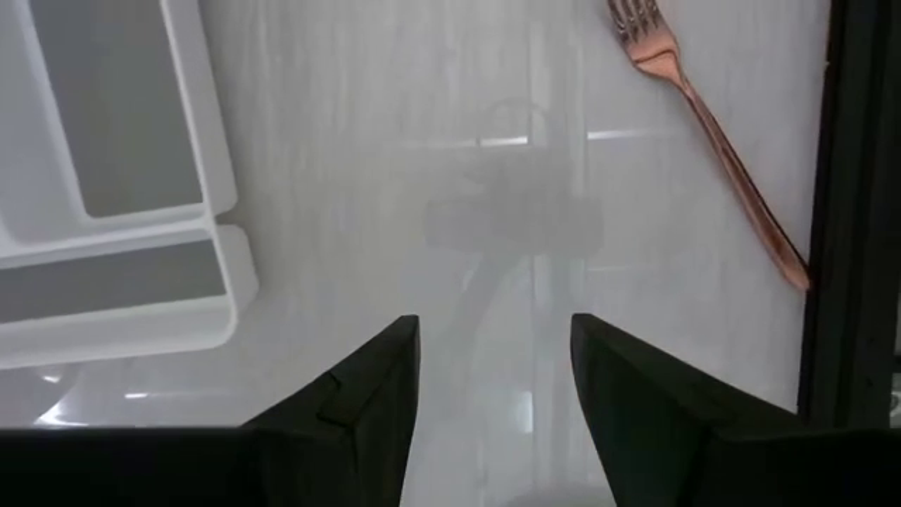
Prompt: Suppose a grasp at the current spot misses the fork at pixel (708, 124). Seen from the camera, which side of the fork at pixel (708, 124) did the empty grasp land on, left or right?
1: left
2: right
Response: 1

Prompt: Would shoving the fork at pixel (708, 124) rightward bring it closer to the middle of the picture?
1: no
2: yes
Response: 1

